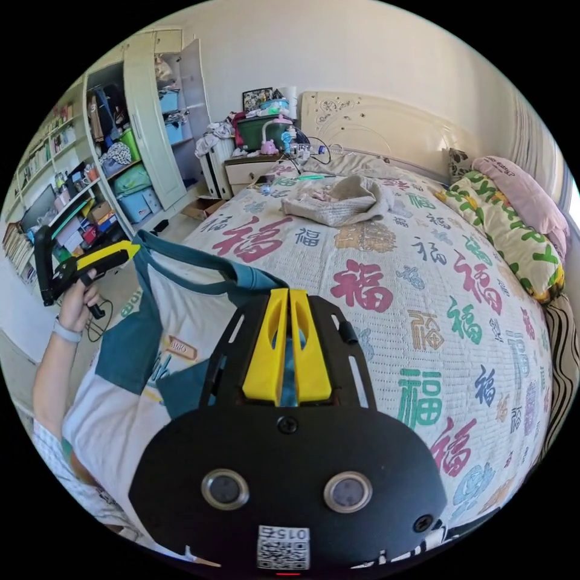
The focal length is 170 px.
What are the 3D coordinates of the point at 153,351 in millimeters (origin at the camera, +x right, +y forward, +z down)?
(-236, 226, 99)

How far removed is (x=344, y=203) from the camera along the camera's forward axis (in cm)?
38.0

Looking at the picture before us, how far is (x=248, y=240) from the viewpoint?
417 mm

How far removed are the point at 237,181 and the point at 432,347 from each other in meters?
1.514

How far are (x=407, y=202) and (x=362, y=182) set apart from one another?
315 millimetres

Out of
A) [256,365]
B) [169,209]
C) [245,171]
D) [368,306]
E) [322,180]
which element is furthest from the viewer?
[169,209]

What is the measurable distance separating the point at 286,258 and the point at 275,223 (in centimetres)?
15.5

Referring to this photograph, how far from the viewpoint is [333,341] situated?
77mm

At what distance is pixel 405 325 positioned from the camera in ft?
0.789

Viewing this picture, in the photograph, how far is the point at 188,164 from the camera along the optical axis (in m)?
1.489

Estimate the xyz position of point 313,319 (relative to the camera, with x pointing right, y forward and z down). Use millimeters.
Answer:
(13, 91, 14)

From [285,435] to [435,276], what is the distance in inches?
16.54

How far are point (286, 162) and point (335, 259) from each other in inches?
36.17

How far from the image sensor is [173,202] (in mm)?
1443

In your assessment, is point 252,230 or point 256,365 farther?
point 252,230

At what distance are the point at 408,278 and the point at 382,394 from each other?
0.765 ft

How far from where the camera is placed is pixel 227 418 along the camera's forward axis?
45mm

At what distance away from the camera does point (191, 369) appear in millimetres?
219

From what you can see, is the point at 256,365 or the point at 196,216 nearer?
the point at 256,365

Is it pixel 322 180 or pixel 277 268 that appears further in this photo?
pixel 322 180

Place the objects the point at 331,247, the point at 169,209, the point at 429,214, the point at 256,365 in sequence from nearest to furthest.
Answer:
1. the point at 256,365
2. the point at 331,247
3. the point at 429,214
4. the point at 169,209

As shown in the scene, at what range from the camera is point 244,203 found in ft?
1.842

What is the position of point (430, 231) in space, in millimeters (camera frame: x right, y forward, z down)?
(439, 404, -193)
